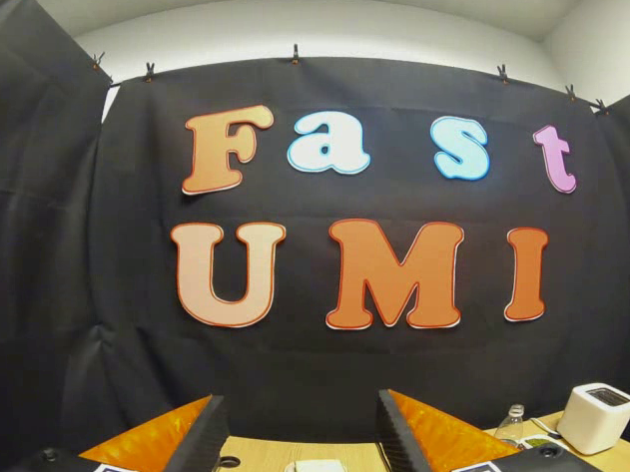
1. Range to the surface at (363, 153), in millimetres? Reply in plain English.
The surface at (363, 153) appears at a camera distance of 909 millimetres.
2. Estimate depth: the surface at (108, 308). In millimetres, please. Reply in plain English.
The distance between the lens and the surface at (108, 308) is 762 millimetres.
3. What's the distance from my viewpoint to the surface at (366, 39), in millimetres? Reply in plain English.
The camera is separated from the surface at (366, 39) by 1085 millimetres.
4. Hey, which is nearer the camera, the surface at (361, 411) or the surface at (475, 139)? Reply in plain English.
Of the surface at (361, 411) and the surface at (475, 139), nearest the camera position is the surface at (361, 411).
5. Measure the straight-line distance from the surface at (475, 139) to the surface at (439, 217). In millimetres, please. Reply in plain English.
The vector from the surface at (475, 139) to the surface at (439, 217) has a length of 355 millimetres.
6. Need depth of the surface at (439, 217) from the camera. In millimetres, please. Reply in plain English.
The range from the camera to the surface at (439, 217) is 847 millimetres.
